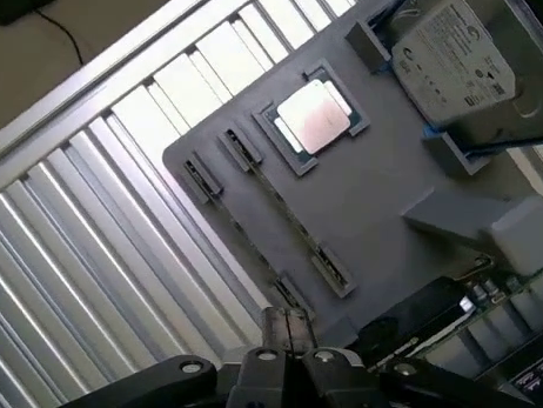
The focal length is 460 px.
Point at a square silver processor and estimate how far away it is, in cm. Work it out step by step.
Location: (314, 116)
Endpoints: (284, 137), (341, 97)
Apparent size = sqrt((341 - 284)^2 + (137 - 97)^2) = 70 px
Actual size: about 4.9 cm
Distance = focal length * actual size / apparent size = 460 * 4.9 / 70 = 32.2 cm
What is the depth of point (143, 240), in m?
0.352
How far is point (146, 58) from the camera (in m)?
0.345
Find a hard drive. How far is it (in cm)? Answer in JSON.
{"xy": [487, 73], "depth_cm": 23.4}
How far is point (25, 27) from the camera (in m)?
1.185
